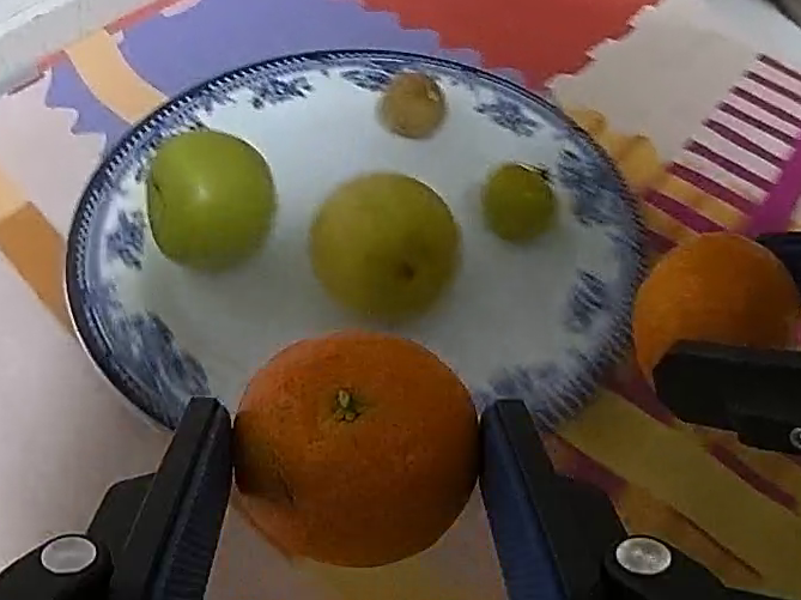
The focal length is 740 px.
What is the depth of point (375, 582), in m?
0.192
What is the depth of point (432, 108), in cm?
31.4
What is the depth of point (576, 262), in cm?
26.4
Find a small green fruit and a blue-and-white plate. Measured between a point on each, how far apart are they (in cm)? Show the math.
Small green fruit: at (519, 199), depth ~ 26.7 cm
Blue-and-white plate: at (532, 323), depth ~ 24.6 cm
Gap across the image ~ 4.4 cm
Depth gap = 26.7 - 24.6 = 2.1 cm
Straight-line distance = sqrt(gap across the image**2 + depth gap**2) = sqrt(4.4**2 + 2.1**2) = 4.9 cm
